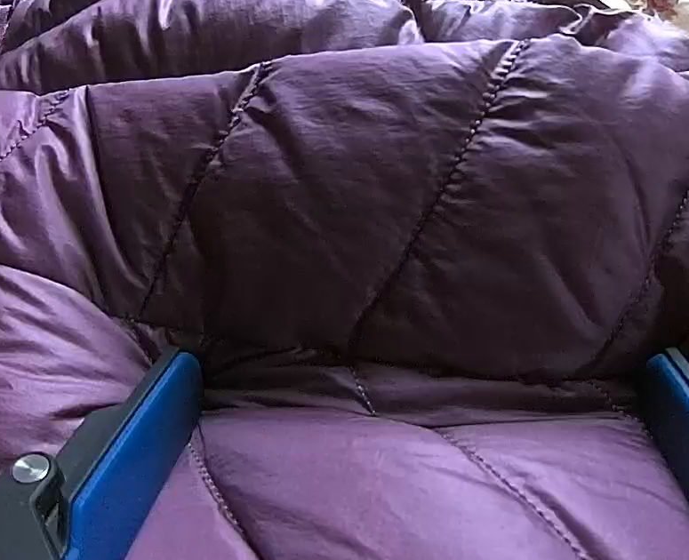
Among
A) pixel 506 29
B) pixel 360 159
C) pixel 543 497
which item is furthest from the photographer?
pixel 506 29

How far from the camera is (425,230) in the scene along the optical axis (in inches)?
3.85

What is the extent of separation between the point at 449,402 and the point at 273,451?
0.110 ft

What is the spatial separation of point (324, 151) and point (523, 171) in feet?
0.121

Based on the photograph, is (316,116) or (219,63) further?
(219,63)

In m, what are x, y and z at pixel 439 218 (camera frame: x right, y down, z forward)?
(0.017, -0.011, 0.097)

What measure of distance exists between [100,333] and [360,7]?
100 mm

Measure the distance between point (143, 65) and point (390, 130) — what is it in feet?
0.256

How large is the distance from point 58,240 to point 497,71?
3.81 inches

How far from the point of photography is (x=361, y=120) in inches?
3.90

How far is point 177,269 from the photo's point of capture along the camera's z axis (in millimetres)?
111

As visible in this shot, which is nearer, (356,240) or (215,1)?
(356,240)

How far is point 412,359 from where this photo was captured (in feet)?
0.341

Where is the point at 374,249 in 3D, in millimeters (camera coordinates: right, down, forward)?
(6, -6, 100)

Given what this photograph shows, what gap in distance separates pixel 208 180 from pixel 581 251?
7.3 cm

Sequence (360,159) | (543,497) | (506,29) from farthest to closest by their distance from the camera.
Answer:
(506,29) > (360,159) > (543,497)

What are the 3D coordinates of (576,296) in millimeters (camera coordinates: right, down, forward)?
(42, 4, 94)

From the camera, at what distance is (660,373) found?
9.1 cm

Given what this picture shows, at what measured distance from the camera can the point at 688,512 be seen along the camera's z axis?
2.83 inches

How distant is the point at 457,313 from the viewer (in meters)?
0.099

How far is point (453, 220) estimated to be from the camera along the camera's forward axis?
0.316 ft

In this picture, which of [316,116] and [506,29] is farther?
[506,29]

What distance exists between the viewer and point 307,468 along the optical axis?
0.286 feet
